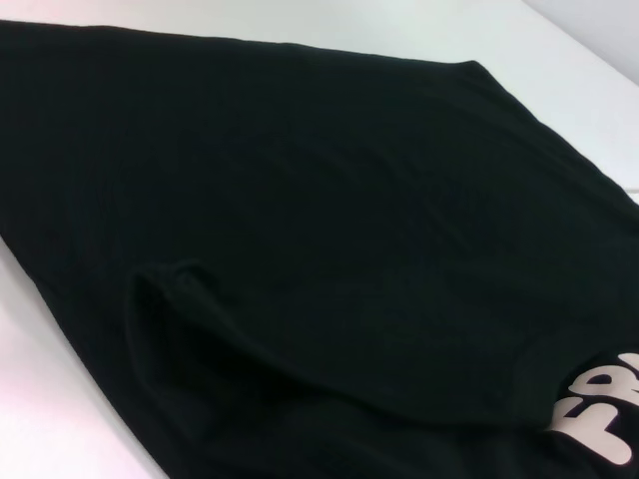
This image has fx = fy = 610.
Prompt: What's the length of the vector from pixel (629, 343) to pixel (126, 288)?
(A) 47.4 cm
(B) 29.3 cm
(C) 76.6 cm
(D) 18.2 cm
Response: (B) 29.3 cm

Prompt: Which of the two, pixel (473, 282) or pixel (152, 359), is further from the camera?
(A) pixel (473, 282)
(B) pixel (152, 359)
Response: (A) pixel (473, 282)

Prompt: If I'm looking through this camera, how far away is pixel (363, 372)?
(A) 27.0 cm
(B) 93.3 cm
(C) 40.9 cm
(D) 61.7 cm
Response: (A) 27.0 cm

Prompt: Pixel (348, 243) is how far from the camera?
(A) 34.8 cm
(B) 265.2 cm
(C) 134.7 cm
(D) 68.5 cm
Response: (A) 34.8 cm

Prompt: For this image, is the camera closer to pixel (629, 343) or not, when compared with pixel (240, 41)?
(A) No
(B) Yes
Response: (B) Yes

